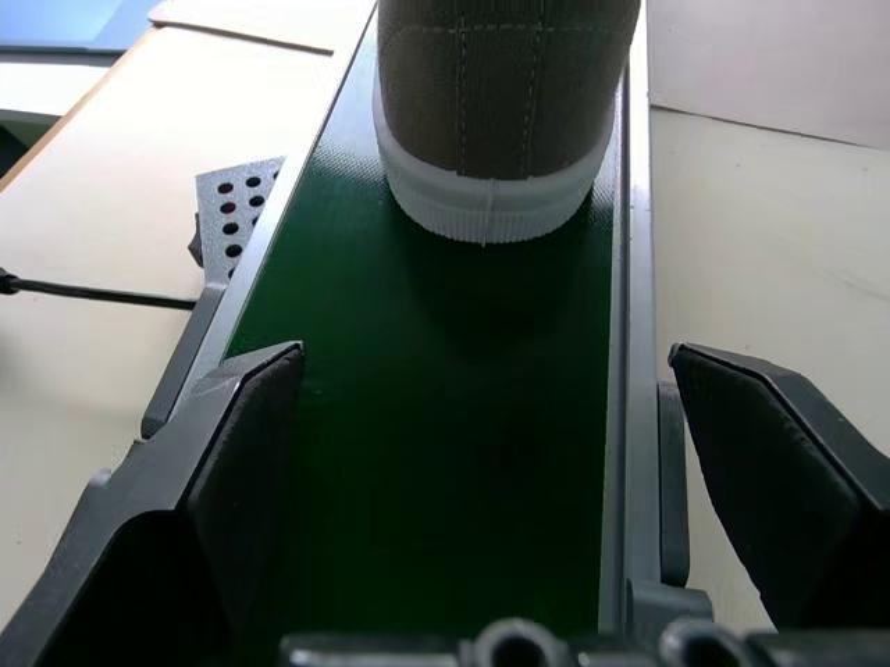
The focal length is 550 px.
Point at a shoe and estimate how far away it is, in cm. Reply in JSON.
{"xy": [495, 91], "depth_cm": 9.9}
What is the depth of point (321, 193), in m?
0.142
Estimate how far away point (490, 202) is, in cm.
11.9
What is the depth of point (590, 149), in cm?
11.6
